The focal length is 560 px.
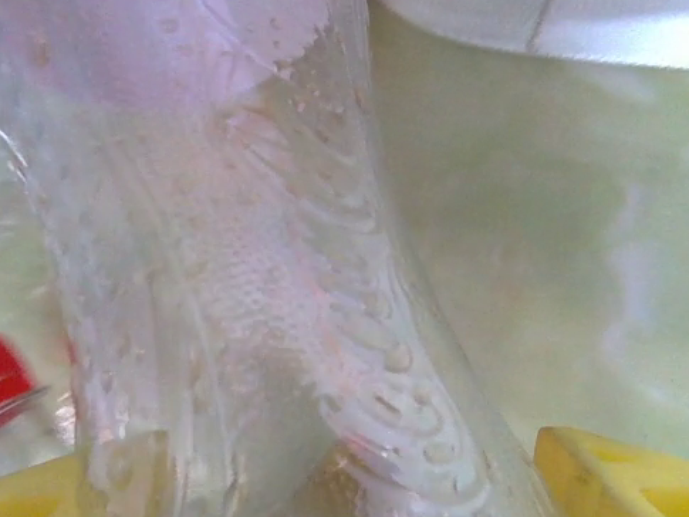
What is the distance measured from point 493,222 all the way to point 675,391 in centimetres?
5.6

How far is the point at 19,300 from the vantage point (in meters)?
0.153

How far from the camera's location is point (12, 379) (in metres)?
0.122

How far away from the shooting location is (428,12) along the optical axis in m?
0.115

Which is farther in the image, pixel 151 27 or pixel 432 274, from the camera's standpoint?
pixel 432 274

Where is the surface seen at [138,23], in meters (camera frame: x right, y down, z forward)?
(-0.040, -0.046, 0.106)

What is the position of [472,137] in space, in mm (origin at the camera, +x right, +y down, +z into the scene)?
(29, -28, 127)

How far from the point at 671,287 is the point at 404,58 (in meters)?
0.079

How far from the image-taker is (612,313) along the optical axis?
0.125 m

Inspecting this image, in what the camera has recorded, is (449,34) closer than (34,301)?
Yes

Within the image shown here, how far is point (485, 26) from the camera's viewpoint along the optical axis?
110mm

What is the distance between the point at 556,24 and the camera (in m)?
0.102

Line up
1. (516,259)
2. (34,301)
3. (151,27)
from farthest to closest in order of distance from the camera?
(34,301)
(516,259)
(151,27)

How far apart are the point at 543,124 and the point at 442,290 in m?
0.044

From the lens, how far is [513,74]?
12.4 cm

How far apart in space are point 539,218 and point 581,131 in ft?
0.070

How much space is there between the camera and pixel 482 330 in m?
0.131

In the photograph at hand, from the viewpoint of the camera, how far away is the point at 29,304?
0.500ft

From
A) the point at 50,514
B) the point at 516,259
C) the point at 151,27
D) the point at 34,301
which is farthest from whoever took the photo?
the point at 34,301

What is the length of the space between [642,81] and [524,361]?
0.068m

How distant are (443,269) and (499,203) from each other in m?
0.020

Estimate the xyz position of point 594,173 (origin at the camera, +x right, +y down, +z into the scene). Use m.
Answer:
(0.056, -0.019, 0.123)

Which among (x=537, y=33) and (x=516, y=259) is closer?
(x=537, y=33)
